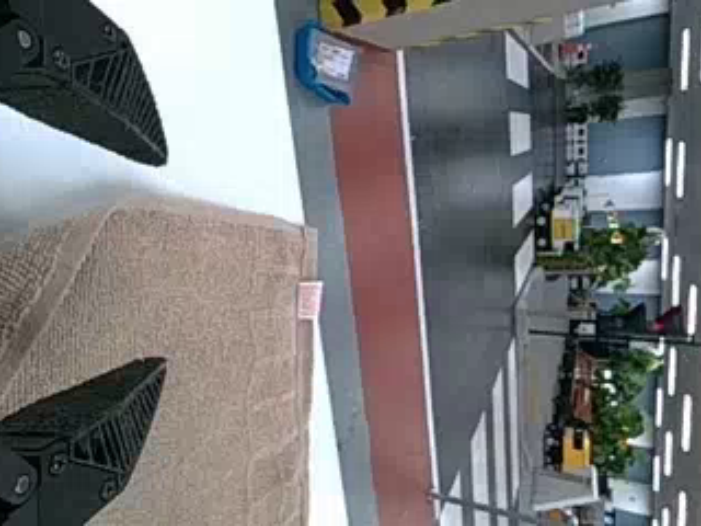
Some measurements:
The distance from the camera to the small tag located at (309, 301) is 0.350 metres.
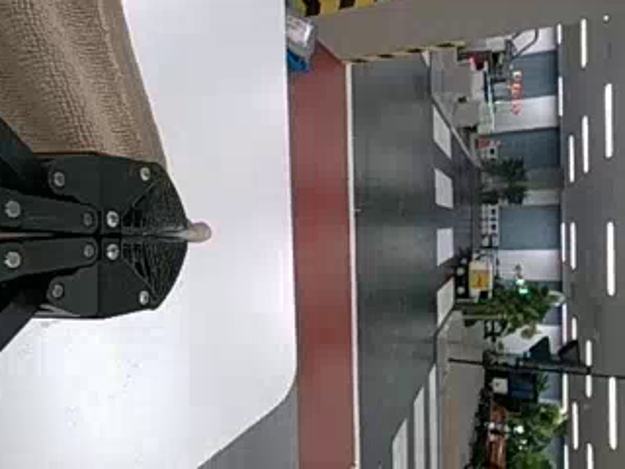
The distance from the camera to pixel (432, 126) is 6.291 metres.
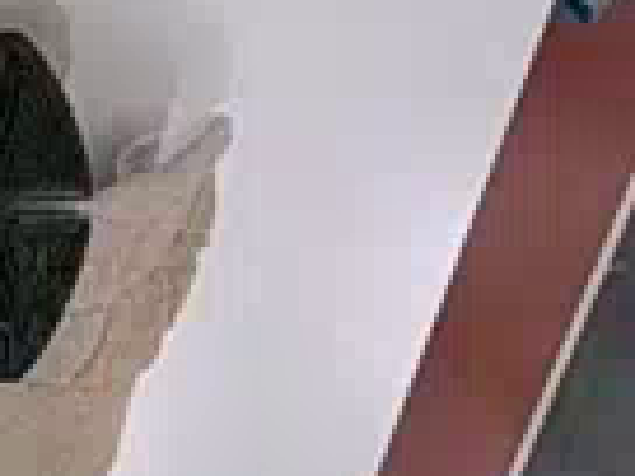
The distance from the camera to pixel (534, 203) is 2.450 metres.
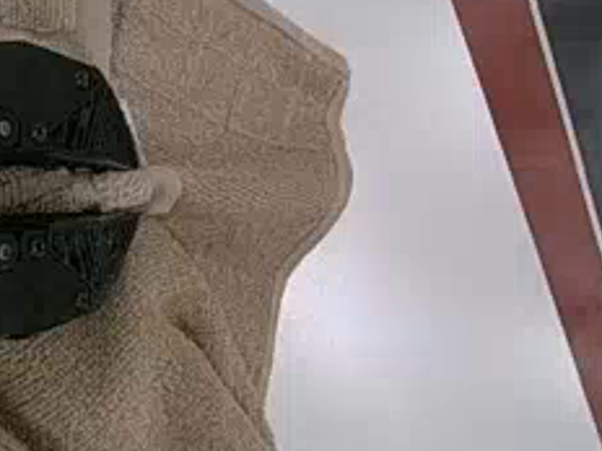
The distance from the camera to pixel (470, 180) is 0.413 metres.
